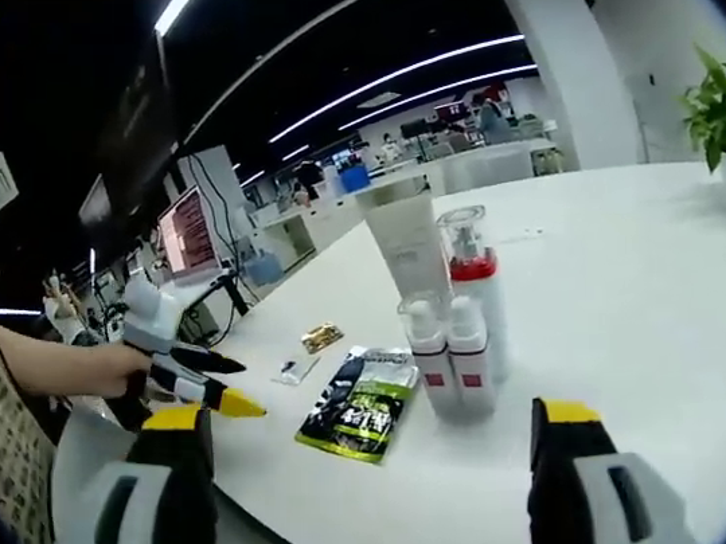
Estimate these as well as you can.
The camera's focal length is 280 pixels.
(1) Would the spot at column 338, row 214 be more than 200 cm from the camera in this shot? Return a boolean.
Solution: true
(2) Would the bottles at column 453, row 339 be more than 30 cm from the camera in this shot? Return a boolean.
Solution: false
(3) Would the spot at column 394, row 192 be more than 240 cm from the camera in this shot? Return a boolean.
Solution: true
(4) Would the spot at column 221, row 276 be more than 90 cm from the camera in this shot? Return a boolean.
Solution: false
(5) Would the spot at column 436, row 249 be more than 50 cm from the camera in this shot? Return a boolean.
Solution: false
